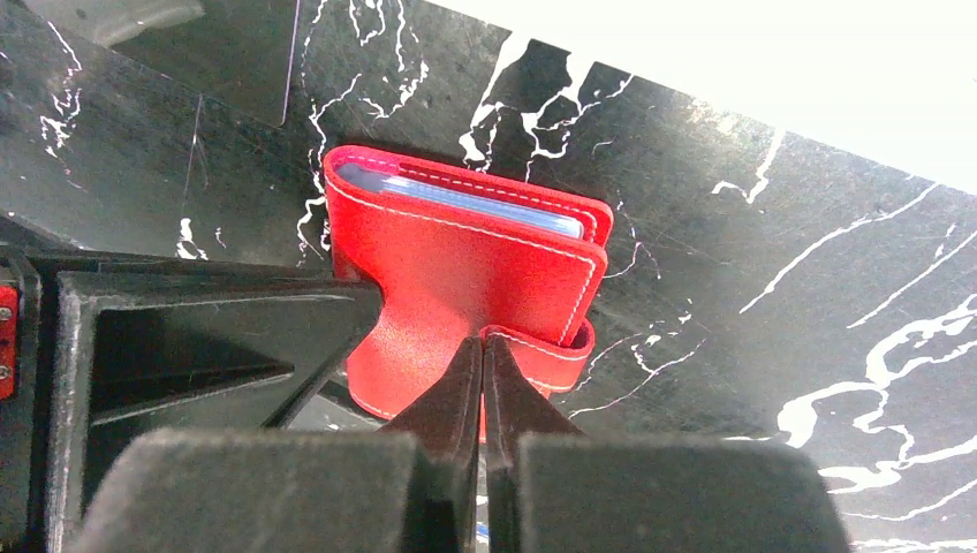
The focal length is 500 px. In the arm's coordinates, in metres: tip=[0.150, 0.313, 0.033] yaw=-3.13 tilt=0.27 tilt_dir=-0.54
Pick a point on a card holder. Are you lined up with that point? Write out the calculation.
Card holder: at (486, 275)
Going straight down, the gripper lands at: (488, 328)
Error right in the picture ≈ 0.000 m
Error up in the picture ≈ 0.021 m
Picture right, in the arm's axes = (cos(yaw), sin(yaw)) = (cos(-3.13), sin(-3.13)) = (-1.000, -0.012)
Picture up, in the arm's axes = (-sin(yaw), cos(yaw)) = (0.012, -1.000)
Move = error right × picture right + error up × picture up = 0.000 × (-1.000, -0.012) + 0.021 × (0.012, -1.000) = (0.000, -0.021) m
Goal = tip + move = (0.150, 0.313) + (0.000, -0.021) = (0.150, 0.292) m
Length of the move = √(0.000² + (-0.021)²) = 0.021 m
Lined up (within 0.02 m)? 0.021 ≥ 0.02, so no
